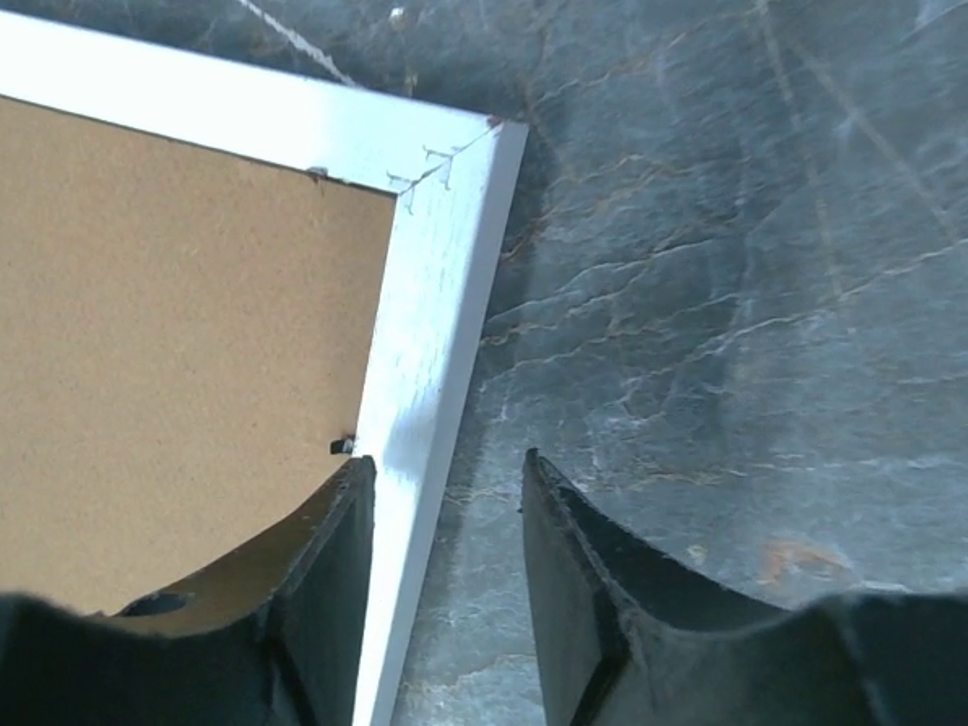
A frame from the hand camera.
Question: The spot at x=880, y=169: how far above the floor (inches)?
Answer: It's 0.0 in up.

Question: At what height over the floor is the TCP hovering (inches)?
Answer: The tips are 1.2 in up.

